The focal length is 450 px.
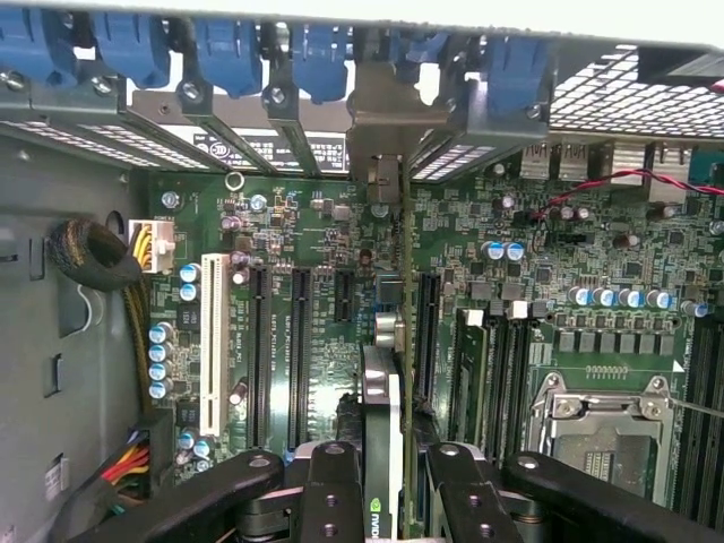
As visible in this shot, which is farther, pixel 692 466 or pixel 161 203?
pixel 692 466

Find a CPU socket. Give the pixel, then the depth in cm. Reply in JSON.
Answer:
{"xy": [594, 417], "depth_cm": 22.4}

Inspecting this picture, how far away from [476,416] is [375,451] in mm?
83

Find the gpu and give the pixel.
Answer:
(379, 386)

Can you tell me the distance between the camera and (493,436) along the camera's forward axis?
227 mm

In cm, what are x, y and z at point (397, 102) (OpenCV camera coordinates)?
(0.9, -4.2, 10.7)

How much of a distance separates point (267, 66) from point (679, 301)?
0.230 m

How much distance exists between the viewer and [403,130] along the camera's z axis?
0.116 m

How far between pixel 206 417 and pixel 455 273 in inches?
5.44

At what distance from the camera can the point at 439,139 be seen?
123 millimetres

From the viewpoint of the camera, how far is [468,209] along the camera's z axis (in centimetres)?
21.8

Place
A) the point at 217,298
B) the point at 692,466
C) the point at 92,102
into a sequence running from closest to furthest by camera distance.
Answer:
the point at 92,102 → the point at 217,298 → the point at 692,466

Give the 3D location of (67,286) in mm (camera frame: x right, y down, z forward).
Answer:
(-109, 4, 164)

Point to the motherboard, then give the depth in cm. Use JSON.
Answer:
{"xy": [317, 225], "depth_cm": 21.6}

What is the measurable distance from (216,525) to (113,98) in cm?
9.6

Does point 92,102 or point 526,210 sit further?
point 526,210

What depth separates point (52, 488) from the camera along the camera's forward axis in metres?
0.161

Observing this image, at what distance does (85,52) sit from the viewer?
10.0cm

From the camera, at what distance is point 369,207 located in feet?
0.710

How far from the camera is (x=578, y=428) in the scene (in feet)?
0.735
